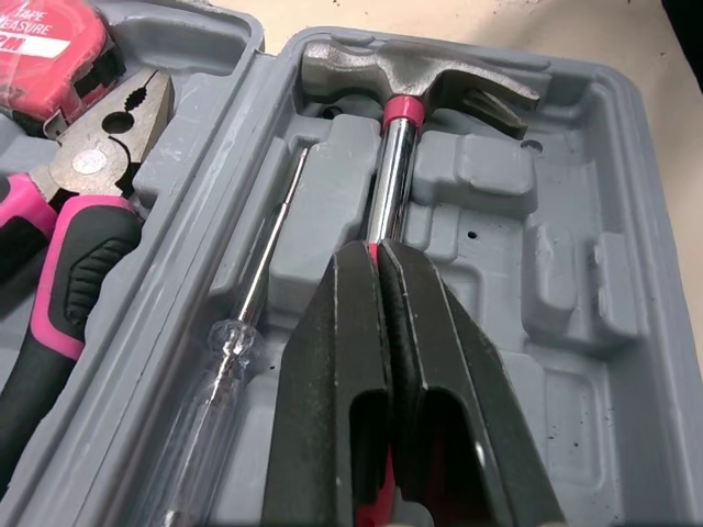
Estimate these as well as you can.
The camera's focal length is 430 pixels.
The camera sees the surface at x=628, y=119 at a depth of 13.3 cm.
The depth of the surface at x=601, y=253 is 11.3 cm.
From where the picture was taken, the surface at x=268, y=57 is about 15.0 cm away.
